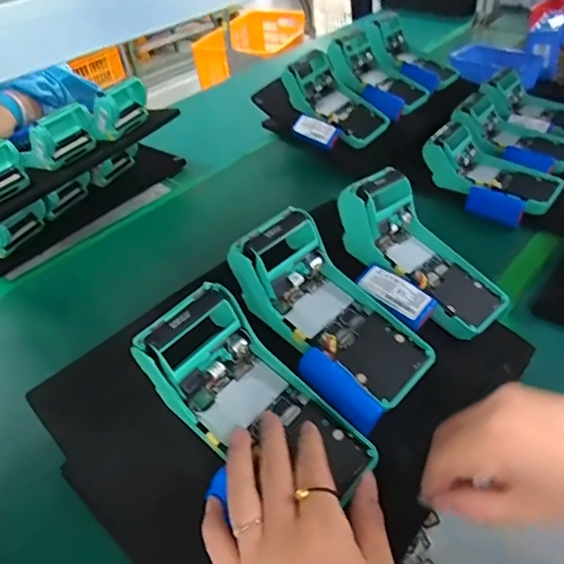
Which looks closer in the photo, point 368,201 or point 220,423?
point 220,423

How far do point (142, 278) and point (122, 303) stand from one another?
60mm

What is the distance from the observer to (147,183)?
0.826m

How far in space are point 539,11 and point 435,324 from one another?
1070mm

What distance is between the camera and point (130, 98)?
712 millimetres

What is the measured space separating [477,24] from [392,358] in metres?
1.226

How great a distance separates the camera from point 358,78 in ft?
2.600

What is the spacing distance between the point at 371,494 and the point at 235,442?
8.9 centimetres

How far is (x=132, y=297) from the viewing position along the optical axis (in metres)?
0.929

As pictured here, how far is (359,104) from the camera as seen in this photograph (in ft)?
2.541

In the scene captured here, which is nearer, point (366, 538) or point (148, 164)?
point (366, 538)

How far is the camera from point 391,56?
2.777 ft

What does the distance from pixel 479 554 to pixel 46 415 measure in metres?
0.320

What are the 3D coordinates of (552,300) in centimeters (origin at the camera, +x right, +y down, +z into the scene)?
(33.9, 2.3, 61.4)

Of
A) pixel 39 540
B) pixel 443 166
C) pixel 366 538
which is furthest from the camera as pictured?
pixel 443 166

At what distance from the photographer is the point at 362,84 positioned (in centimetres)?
79.0

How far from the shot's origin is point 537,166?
66.1cm

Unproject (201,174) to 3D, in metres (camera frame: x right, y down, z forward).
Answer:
(-0.131, -0.173, 0.789)

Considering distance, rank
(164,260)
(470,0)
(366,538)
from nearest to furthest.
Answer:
(366,538)
(164,260)
(470,0)

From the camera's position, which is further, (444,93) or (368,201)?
(444,93)

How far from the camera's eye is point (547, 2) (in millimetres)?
1125

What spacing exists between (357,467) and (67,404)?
20.5 centimetres

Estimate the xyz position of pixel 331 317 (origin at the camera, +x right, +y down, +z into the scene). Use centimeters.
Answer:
(4.2, 2.9, 40.8)
